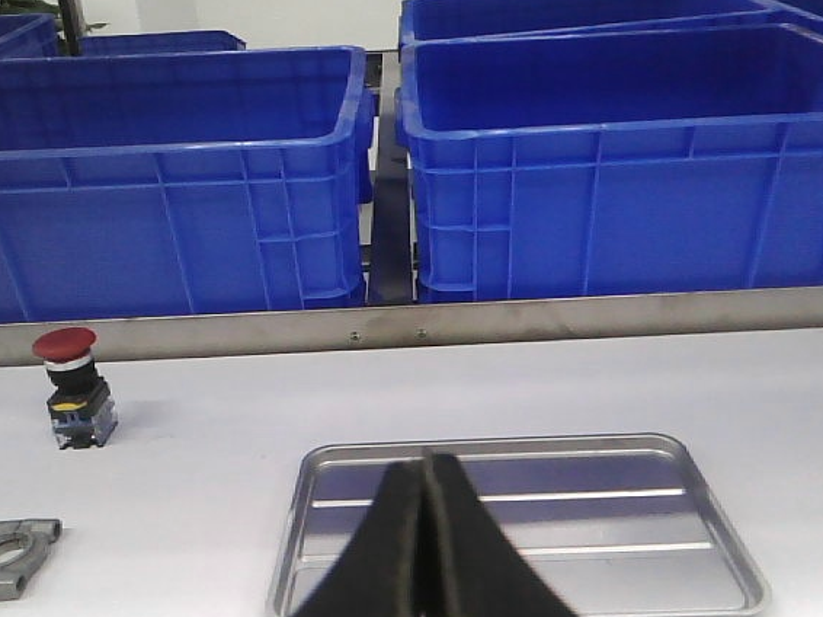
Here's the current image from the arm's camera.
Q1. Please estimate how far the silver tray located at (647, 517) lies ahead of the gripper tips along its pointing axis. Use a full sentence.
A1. The gripper's remaining advance to be level with the silver tray located at (647, 517) is 23.6 cm.

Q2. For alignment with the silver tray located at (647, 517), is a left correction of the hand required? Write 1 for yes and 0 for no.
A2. 0

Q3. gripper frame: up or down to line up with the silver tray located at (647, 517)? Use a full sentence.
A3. For pointing at the silver tray located at (647, 517), the required vertical shift in the gripper's own frame is down.

